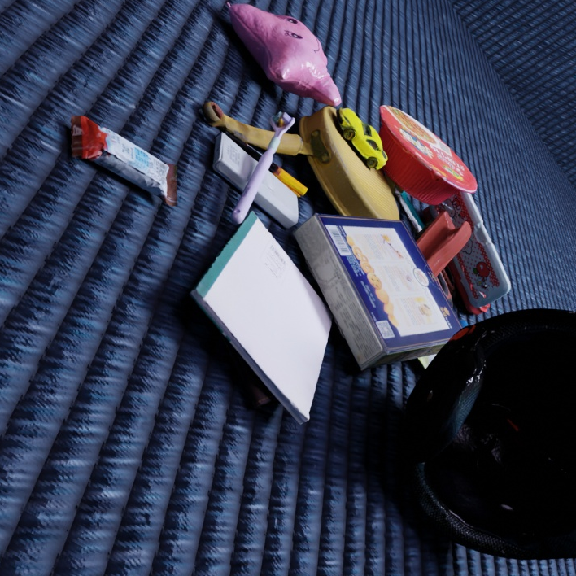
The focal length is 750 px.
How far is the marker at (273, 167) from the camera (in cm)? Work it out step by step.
Opposite edges: (231, 132), (305, 194)
Real size across the view ≈ 10.9 cm
Size in the image = √((305 - 231)² + (194 - 132)²) = 97 px
Distance from the camera = focal length × real size / size in the image = 750 × 10.9 / 97 = 84.3 cm
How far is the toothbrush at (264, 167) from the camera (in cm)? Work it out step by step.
Opposite edges: (286, 113), (233, 218)
Real size across the view ≈ 12.6 cm
Size in the image = √((286 - 233)² + (218 - 113)²) = 118 px
Distance from the camera = focal length × real size / size in the image = 750 × 12.6 / 118 = 80.1 cm
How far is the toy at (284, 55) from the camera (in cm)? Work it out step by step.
Opposite edges: (227, 5), (340, 104)
Real size across the view ≈ 19.9 cm
Size in the image = √((340 - 227)² + (104 - 5)²) = 150 px
Distance from the camera = focal length × real size / size in the image = 750 × 19.9 / 150 = 99.5 cm
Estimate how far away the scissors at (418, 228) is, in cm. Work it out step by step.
Opposite edges: (397, 188), (450, 301)
Real size across the view ≈ 19.1 cm
Size in the image = √((450 - 397)² + (301 - 188)²) = 125 px
Distance from the camera = focal length × real size / size in the image = 750 × 19.1 / 125 = 114.6 cm
